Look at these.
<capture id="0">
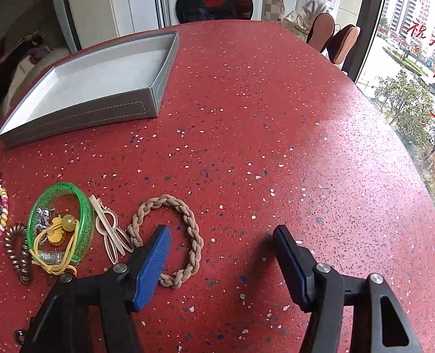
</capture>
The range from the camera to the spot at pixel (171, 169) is 0.153 m.
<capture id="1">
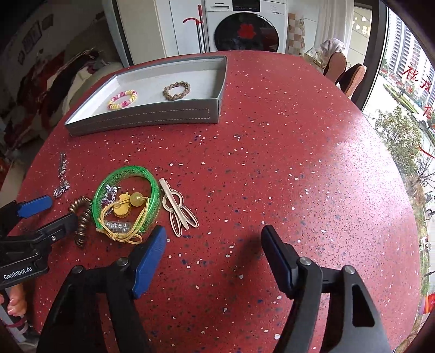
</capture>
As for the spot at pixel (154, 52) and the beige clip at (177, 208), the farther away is the spot at pixel (154, 52).
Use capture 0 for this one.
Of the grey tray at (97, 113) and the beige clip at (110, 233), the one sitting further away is the grey tray.
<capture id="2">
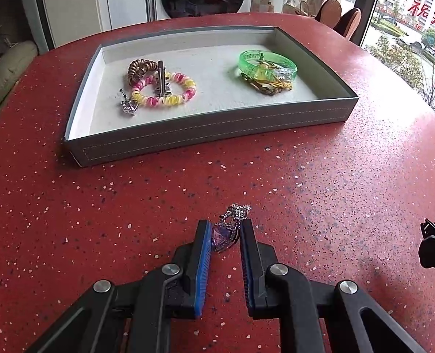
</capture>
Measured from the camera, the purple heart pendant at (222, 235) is 0.130 m away.
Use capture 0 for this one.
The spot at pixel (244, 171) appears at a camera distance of 0.151 m.
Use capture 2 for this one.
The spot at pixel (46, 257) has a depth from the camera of 0.131 m.
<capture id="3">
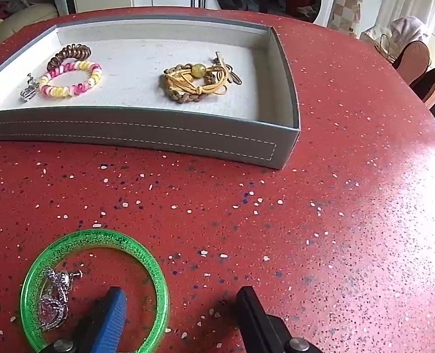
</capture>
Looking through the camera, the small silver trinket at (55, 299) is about 0.100 m away.
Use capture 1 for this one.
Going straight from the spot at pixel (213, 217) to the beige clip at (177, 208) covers 0.031 m.
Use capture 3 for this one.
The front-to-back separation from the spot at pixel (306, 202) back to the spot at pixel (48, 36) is 0.109 m.
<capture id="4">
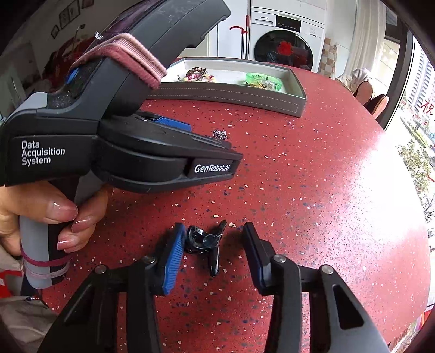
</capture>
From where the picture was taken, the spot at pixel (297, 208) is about 0.139 m away.
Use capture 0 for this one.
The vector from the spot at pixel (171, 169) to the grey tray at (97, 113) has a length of 0.107 m.
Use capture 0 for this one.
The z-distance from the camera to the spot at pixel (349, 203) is 0.133 m.
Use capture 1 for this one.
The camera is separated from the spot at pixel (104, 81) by 0.404 m.
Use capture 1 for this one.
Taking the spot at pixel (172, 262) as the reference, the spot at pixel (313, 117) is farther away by 0.081 m.
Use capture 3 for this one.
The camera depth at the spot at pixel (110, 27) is 0.293 m.
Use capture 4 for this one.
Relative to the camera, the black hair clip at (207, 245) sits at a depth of 0.112 m.
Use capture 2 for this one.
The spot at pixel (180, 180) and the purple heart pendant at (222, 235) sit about 0.065 m from each other.
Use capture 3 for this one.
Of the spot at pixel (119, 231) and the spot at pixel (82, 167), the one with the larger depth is the spot at pixel (82, 167).
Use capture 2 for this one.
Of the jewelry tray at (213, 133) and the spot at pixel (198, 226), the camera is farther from the jewelry tray at (213, 133).
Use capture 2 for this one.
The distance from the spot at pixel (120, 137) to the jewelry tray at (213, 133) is 0.077 m.
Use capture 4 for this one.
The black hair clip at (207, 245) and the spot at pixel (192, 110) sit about 0.205 m from each other.
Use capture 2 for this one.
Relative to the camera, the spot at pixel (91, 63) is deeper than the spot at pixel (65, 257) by 0.092 m.
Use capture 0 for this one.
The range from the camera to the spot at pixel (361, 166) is 0.153 m.
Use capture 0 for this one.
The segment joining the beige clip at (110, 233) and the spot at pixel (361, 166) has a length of 0.223 m.
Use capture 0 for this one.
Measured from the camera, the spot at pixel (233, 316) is 0.095 m away.
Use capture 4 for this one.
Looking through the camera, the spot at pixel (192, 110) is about 0.239 m away.
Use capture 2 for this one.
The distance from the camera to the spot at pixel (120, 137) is 0.162 m.
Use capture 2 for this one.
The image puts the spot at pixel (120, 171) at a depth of 0.179 m.
